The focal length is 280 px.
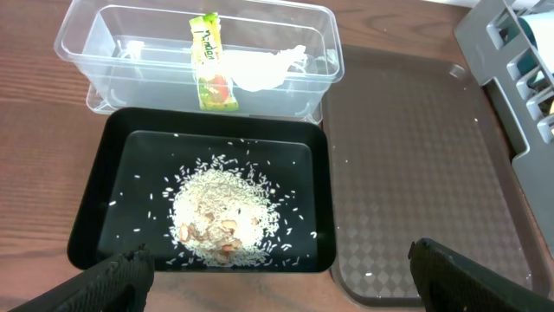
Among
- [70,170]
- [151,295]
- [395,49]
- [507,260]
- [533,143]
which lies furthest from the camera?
[395,49]

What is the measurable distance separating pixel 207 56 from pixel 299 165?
20.0 centimetres

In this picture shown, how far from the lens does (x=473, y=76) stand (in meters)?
0.530

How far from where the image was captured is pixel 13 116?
354mm

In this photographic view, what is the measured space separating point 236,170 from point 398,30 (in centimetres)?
43.8

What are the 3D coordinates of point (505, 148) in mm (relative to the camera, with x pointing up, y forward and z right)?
(13, 465, 379)

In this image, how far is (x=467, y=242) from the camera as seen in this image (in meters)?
0.379

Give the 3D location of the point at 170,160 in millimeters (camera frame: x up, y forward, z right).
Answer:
(-5, 359, -138)

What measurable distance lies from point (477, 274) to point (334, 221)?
0.867ft

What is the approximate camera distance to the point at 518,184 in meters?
0.434

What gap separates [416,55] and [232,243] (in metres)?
0.477

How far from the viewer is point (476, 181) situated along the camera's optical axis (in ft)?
1.396

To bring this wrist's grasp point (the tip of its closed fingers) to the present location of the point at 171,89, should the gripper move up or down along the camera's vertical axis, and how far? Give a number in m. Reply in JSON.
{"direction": "up", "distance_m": 0.116}

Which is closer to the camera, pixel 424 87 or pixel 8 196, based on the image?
pixel 8 196

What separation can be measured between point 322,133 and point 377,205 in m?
0.123

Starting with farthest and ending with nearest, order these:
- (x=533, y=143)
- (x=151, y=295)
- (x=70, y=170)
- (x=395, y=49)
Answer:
1. (x=395, y=49)
2. (x=533, y=143)
3. (x=70, y=170)
4. (x=151, y=295)

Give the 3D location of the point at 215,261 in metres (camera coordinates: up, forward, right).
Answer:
(-0.118, 0.315, -0.072)

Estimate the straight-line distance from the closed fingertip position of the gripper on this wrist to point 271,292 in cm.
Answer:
24.9

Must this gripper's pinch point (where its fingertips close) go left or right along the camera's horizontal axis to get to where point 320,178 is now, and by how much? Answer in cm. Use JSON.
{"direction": "right", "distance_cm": 5.6}

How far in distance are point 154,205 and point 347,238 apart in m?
0.239

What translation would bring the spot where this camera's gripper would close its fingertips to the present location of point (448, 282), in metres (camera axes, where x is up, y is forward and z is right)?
(-0.001, -0.019, 0.047)

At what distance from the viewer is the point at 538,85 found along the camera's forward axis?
0.428m

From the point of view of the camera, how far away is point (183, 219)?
1.072ft

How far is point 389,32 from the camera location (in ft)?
1.796

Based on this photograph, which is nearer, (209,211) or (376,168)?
(209,211)

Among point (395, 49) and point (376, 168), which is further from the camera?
point (395, 49)

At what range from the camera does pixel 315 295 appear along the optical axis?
0.320 meters
